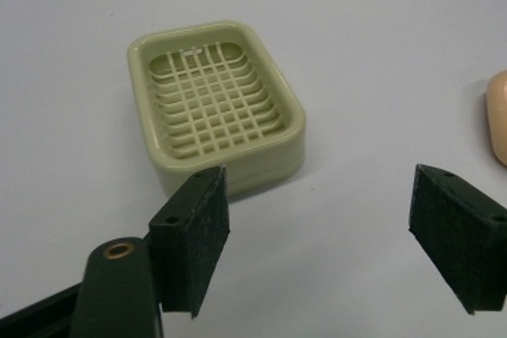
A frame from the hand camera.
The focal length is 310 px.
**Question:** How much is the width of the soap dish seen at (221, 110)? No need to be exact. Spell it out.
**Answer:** eight centimetres

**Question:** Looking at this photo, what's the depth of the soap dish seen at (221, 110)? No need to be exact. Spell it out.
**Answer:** nineteen centimetres

